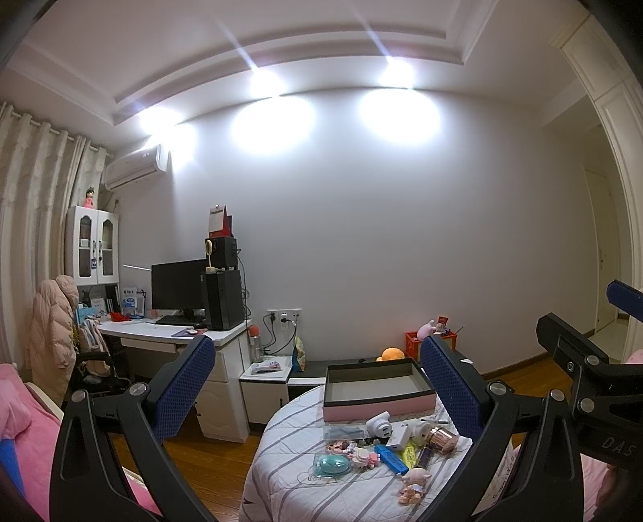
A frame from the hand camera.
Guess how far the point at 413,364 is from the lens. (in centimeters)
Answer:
70.1 centimeters.
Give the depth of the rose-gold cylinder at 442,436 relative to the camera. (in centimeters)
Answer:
34.0 centimeters.
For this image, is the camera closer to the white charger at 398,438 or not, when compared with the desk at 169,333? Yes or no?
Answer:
Yes.
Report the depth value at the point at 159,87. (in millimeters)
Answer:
1343 millimeters.
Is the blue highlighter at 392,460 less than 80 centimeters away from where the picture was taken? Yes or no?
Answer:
Yes.
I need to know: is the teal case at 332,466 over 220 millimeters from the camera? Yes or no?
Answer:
Yes.
